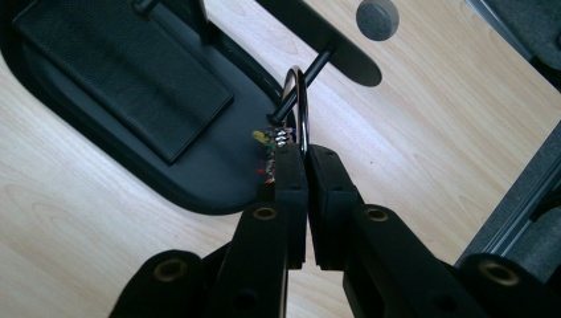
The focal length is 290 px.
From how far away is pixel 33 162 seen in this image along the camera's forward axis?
279mm

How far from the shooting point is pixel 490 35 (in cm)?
33.4

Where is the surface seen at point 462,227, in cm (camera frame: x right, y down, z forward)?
(21.5, 8.1, 33.7)

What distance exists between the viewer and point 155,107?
274mm

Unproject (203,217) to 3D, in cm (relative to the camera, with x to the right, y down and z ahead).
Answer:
(-8.0, 6.2, 30.0)

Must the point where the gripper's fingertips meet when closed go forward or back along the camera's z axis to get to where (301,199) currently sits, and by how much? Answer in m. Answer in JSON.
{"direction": "back", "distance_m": 0.032}

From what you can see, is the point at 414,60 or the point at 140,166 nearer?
the point at 140,166

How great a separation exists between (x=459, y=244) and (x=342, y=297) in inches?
6.04

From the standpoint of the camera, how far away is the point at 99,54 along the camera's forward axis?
266mm

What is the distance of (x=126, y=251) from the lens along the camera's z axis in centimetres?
29.2

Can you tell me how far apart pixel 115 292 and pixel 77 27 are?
0.260 m

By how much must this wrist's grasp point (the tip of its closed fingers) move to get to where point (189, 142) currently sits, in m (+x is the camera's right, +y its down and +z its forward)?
(-0.096, -0.022, 0.165)

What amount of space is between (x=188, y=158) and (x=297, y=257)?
0.772 ft

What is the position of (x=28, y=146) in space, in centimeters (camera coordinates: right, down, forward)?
(-24.5, -1.2, 27.8)

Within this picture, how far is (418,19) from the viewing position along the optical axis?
1.058 feet

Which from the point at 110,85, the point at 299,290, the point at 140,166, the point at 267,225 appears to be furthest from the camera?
the point at 299,290

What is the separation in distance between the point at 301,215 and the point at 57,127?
11.97 inches

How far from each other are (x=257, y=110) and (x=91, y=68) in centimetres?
15.9

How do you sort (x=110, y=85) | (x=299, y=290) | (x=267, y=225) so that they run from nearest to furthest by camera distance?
(x=267, y=225), (x=110, y=85), (x=299, y=290)

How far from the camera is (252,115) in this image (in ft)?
0.982

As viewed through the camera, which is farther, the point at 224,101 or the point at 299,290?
the point at 299,290

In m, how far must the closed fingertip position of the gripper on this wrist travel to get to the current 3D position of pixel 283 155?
0.012

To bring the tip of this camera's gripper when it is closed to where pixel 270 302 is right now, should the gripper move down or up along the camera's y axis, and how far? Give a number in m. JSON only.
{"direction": "down", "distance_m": 0.017}

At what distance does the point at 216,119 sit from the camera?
291 mm

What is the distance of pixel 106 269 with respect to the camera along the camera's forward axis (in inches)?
11.42

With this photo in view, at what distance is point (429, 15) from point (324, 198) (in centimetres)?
33.8

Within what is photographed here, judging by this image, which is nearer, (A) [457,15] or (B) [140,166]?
(B) [140,166]
